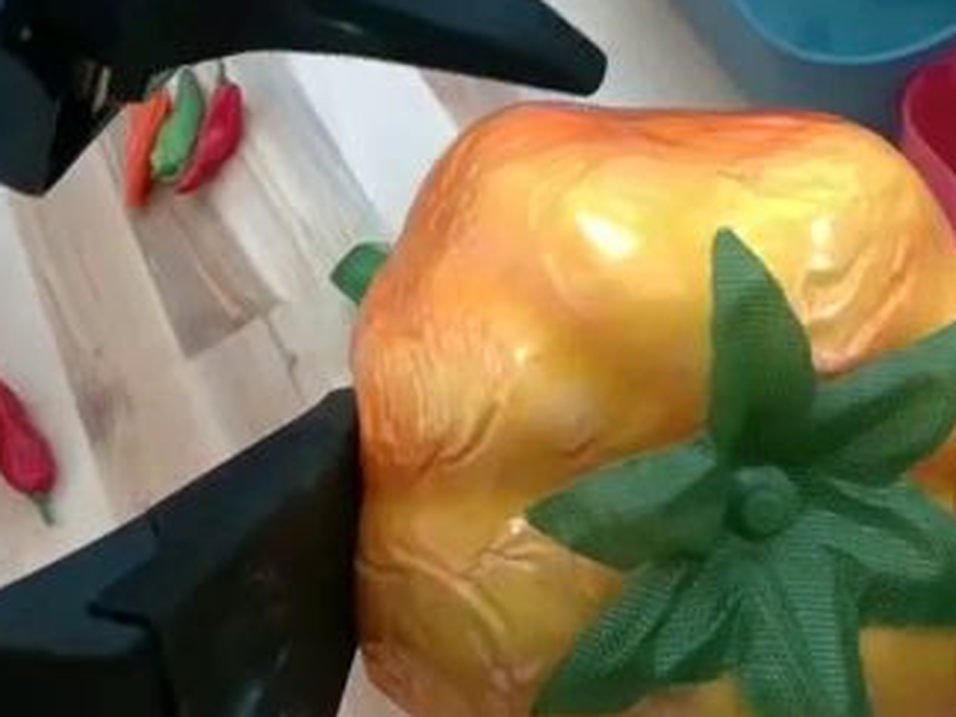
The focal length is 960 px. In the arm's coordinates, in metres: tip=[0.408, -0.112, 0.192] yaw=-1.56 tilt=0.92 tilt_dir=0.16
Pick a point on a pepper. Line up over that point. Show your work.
Pepper: pixel (683, 429)
Going straight down, the gripper lands at: (683, 433)
Offset right in the picture ≈ 0.003 m
Offset up in the picture ≈ -0.008 m
Picture right, in the arm's axes = (cos(yaw), sin(yaw)) = (cos(-1.56), sin(-1.56)) = (0.011, -1.000)
Picture up, in the arm's axes = (-sin(yaw), cos(yaw)) = (1.000, 0.011)
Move = offset right * picture right + offset up * picture up = 0.003 * (0.011, -1.000) + (-0.008) * (1.000, 0.011) = (-0.008, -0.003) m
New position = tip + move = (0.408, -0.112) + (-0.008, -0.003) = (0.400, -0.115) m
Distance to move = sqrt((-0.008)^2 + (-0.003)^2) = 0.009 m
Lined up before moving (within 0.02 m)? 0.009 < 0.02, so yes
